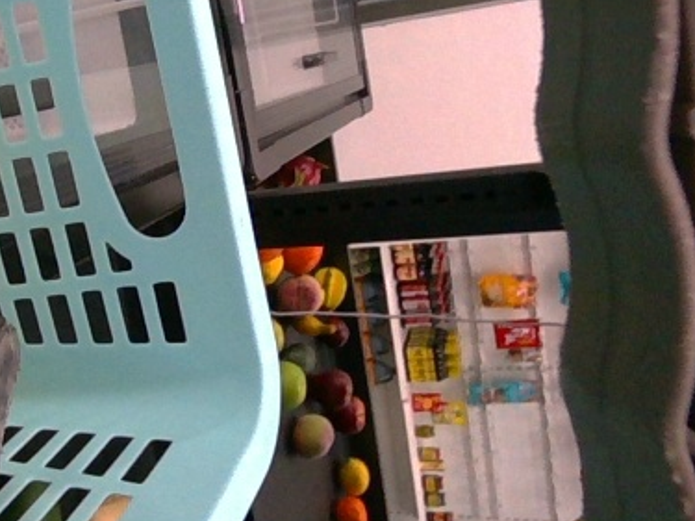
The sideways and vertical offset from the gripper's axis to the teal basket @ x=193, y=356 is 2.9 centimetres left and 12.9 centimetres down.
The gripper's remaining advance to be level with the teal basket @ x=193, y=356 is 14.1 centimetres.
